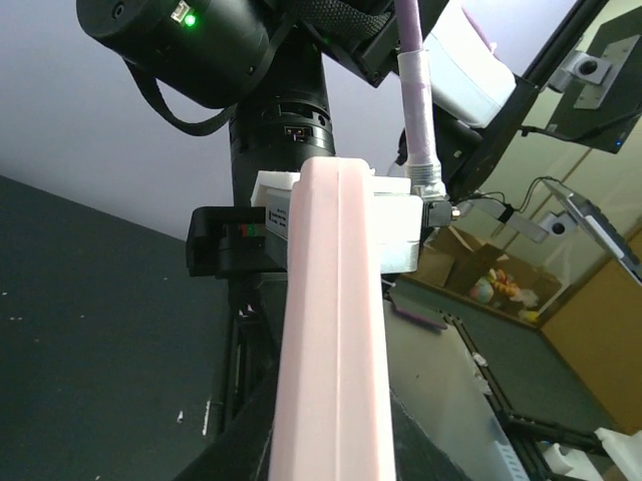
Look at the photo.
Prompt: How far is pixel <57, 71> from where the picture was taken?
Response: 0.591 meters

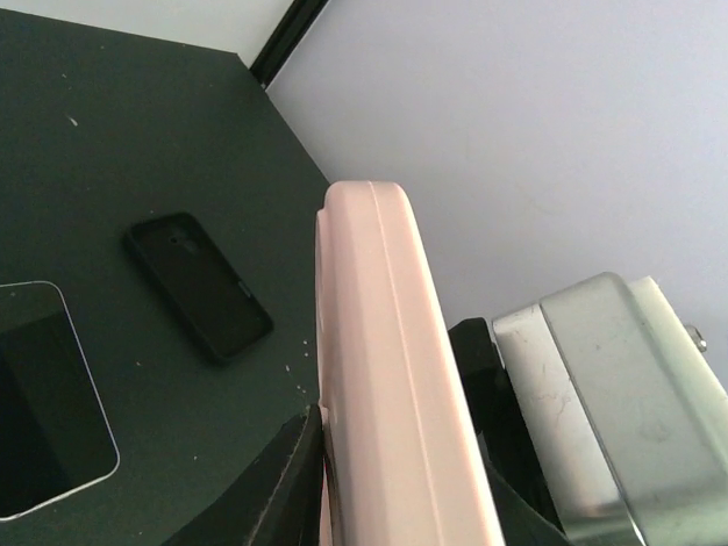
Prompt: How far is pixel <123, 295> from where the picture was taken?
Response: 0.372 meters

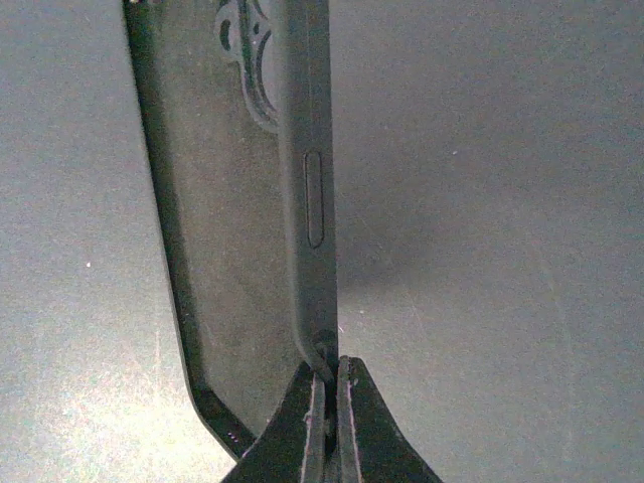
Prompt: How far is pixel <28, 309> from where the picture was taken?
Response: 0.216 meters

